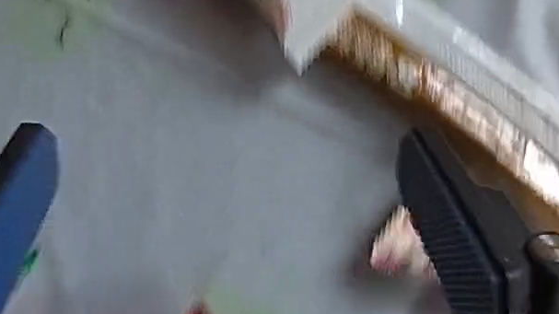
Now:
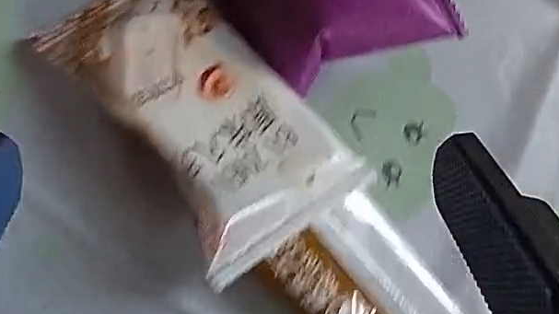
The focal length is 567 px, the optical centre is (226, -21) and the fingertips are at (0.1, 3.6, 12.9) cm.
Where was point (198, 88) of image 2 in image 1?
out of view
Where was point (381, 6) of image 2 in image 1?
out of view
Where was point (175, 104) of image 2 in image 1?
out of view
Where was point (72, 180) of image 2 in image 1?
[174, 22]
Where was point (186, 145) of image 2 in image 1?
out of view
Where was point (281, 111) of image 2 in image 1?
out of view
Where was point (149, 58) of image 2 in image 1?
out of view
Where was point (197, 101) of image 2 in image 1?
out of view
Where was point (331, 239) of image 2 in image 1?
[376, 15]
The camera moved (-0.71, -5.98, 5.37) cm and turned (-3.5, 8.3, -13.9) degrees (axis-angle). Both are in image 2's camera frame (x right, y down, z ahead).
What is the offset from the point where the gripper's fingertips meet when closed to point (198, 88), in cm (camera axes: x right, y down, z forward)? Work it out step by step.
In image 1: out of view, so can't triangulate
Depth by eye ≈ 14.5 cm
Right of the camera = (x - centre x) × depth / focal length = (198 - 226) × 14.5 / 567 = -0.7 cm
Down from the camera = (y - centre y) × depth / focal length = (88 - (-21)) × 14.5 / 567 = 2.8 cm
Offset = (right, down, depth) - fingertips = (-0.7, 2.8, 14.5) - (0.1, 3.6, 12.9) = (-0.8, -0.8, 1.6) cm
Between the fingers? no
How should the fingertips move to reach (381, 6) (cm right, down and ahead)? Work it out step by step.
In image 1: out of view, so can't triangulate
Depth by eye ≈ 14.8 cm
Right of the camera ≈ 4.2 cm
Down from the camera ≈ 0.7 cm
Offset = (right, down, depth) - fingertips = (4.2, 0.7, 14.8) - (0.1, 3.6, 12.9) = (4.1, -2.9, 1.9) cm
Between the fingers? no
